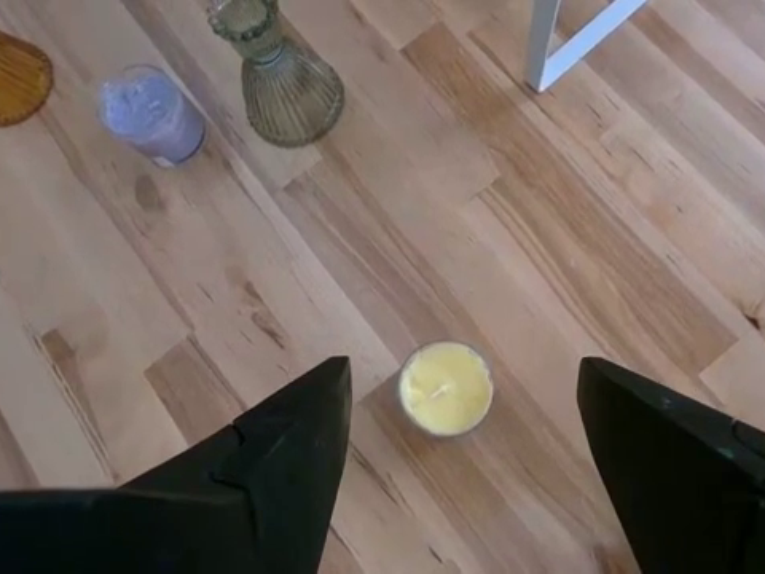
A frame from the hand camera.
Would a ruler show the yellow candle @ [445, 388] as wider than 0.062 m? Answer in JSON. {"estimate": false}
